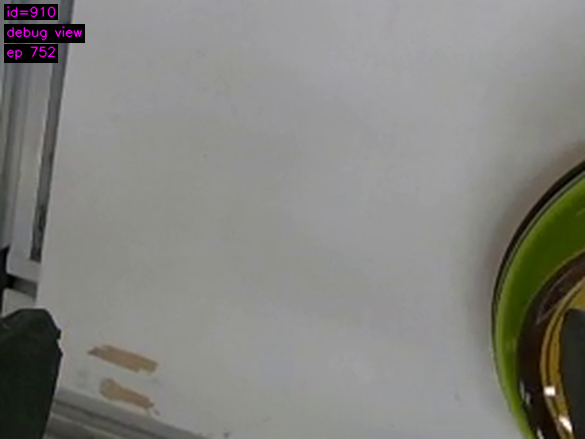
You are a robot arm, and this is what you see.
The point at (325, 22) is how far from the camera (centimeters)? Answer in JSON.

{"result_cm": 31.1}

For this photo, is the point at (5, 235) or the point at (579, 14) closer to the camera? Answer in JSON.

{"result": "point at (579, 14)"}

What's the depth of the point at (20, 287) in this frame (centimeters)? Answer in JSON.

{"result_cm": 40.4}

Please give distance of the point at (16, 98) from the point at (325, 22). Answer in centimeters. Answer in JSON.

{"result_cm": 16.3}

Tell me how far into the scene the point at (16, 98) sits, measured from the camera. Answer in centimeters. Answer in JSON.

{"result_cm": 39.6}

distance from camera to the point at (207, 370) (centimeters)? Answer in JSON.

{"result_cm": 37.0}

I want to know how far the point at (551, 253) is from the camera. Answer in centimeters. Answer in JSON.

{"result_cm": 28.9}

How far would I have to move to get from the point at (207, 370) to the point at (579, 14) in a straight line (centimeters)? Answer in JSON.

{"result_cm": 20.8}

